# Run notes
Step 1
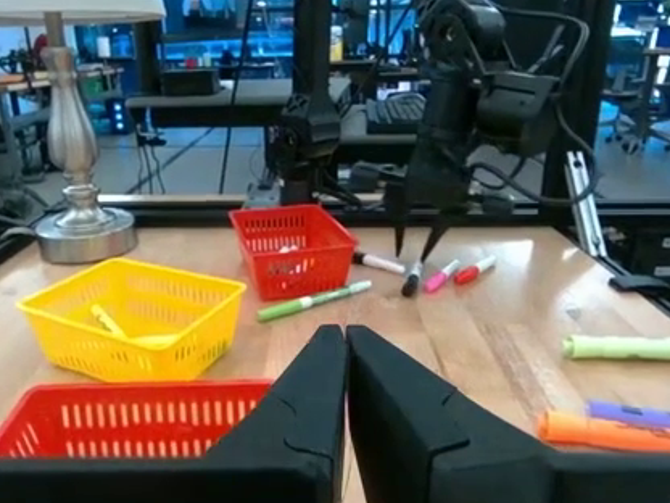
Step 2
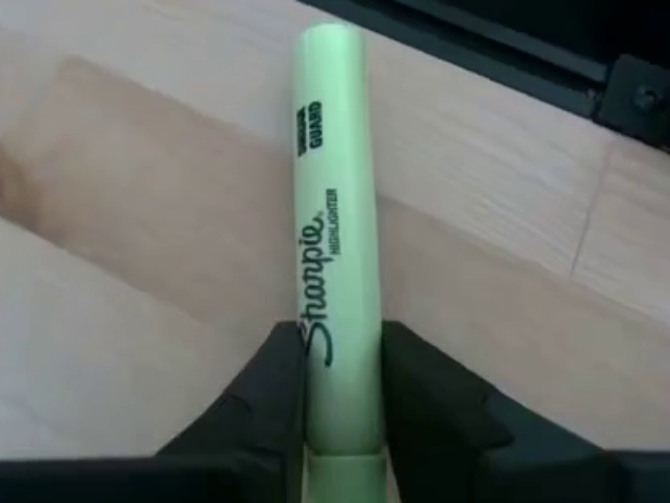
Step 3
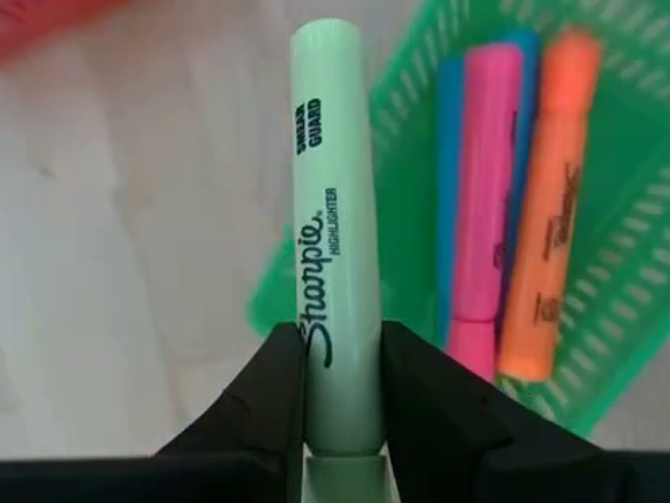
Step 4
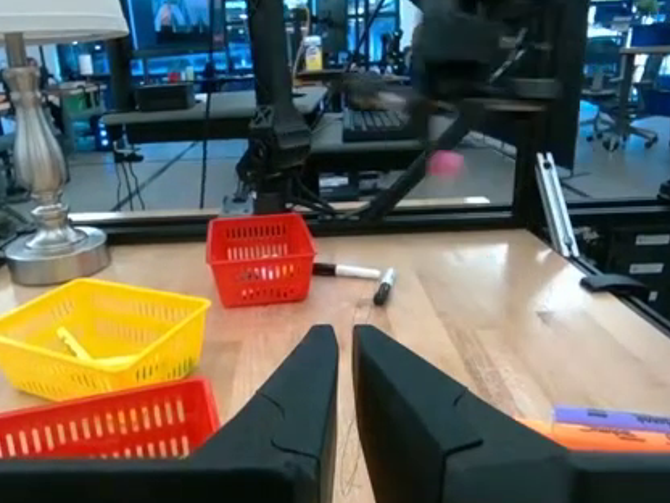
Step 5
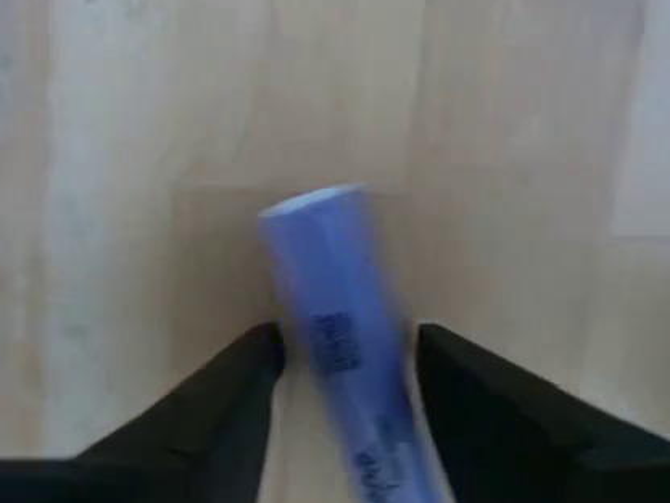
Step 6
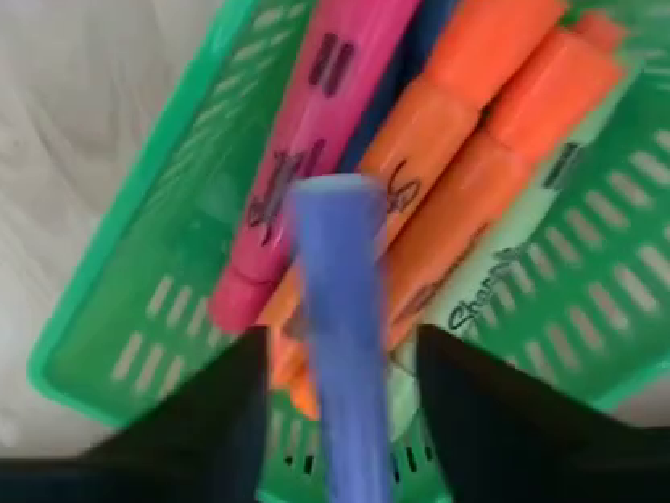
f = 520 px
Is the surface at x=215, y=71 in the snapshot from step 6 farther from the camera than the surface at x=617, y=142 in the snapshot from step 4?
No

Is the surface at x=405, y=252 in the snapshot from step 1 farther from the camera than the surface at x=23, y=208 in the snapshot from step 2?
Yes

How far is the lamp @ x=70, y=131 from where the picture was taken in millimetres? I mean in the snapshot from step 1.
602 millimetres

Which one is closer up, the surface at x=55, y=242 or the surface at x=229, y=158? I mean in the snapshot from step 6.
The surface at x=229, y=158

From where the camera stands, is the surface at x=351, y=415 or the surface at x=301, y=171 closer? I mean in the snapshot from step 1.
The surface at x=351, y=415

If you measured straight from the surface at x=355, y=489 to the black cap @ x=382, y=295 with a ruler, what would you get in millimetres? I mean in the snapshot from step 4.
260 millimetres

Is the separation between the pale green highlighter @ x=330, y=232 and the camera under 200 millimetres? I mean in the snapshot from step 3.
Yes

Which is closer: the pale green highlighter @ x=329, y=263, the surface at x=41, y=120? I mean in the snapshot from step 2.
The pale green highlighter @ x=329, y=263

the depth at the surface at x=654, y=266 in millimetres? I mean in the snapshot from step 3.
185 millimetres

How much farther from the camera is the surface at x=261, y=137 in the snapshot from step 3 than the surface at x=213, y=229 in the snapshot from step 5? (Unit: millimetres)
135 millimetres

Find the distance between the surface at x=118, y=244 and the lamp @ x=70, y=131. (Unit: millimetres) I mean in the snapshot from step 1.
148 millimetres

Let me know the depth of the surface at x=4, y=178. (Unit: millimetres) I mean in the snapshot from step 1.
3320 millimetres

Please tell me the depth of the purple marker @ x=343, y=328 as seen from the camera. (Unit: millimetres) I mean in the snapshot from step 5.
92 millimetres

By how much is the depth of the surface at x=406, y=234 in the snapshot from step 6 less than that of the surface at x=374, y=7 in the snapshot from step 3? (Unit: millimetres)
96 millimetres

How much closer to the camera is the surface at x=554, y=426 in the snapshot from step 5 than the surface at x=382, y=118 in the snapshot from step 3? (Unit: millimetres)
149 millimetres

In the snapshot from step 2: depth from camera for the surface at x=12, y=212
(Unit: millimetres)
114 millimetres

